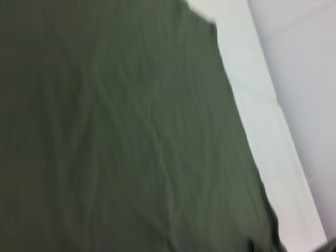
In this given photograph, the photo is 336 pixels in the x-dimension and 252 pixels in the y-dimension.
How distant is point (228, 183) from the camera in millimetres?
450

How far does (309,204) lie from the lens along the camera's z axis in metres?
0.704

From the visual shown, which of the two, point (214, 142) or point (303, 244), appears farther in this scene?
point (303, 244)

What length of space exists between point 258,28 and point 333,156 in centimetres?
39.2

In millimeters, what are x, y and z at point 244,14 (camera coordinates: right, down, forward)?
(210, -295, 841)

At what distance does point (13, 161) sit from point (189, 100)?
27.5 cm

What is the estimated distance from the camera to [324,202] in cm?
74.3

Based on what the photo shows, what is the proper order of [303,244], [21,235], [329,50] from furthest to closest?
[329,50]
[303,244]
[21,235]

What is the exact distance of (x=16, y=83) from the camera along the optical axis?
245 millimetres

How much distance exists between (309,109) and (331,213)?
24.6cm

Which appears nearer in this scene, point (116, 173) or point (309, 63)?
point (116, 173)

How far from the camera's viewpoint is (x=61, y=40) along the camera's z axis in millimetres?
296

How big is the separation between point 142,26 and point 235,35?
0.362 meters

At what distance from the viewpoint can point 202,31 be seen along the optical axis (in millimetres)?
573

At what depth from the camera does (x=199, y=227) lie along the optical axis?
1.187 feet

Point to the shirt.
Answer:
[121,131]

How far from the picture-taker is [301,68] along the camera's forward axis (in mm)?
806

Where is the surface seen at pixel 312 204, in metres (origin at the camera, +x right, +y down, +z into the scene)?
(0.332, 0.172, 0.721)
